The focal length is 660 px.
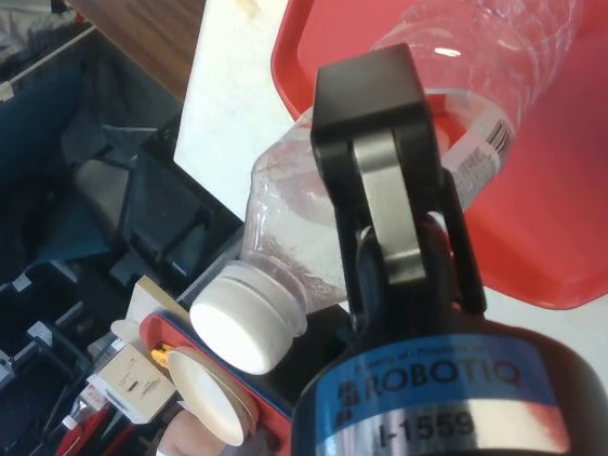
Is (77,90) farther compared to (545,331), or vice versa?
(77,90)

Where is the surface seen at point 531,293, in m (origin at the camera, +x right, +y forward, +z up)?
(0.152, 0.437, -0.044)

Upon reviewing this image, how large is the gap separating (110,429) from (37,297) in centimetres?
191.6

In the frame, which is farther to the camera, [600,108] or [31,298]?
[31,298]

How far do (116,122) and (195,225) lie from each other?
3.961 feet

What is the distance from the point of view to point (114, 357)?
1379 millimetres

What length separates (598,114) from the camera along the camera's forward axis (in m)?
0.334

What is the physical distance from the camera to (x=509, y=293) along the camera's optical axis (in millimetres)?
441

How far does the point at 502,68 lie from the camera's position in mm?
229

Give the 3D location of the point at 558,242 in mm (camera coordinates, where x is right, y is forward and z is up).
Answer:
(159, 411, -9)

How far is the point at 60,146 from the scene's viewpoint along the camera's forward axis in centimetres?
199.5

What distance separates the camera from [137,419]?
1403 mm

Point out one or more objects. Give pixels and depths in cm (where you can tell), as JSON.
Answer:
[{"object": "bottle", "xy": [476, 30], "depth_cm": 23.0}, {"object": "tray", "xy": [606, 160], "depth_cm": 35.0}, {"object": "cap", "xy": [243, 317]}]

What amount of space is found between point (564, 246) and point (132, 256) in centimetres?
289.5

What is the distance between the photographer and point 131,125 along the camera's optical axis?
2.449 meters

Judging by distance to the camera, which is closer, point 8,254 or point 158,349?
point 158,349

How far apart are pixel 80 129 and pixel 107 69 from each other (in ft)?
1.463

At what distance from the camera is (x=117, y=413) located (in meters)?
2.587
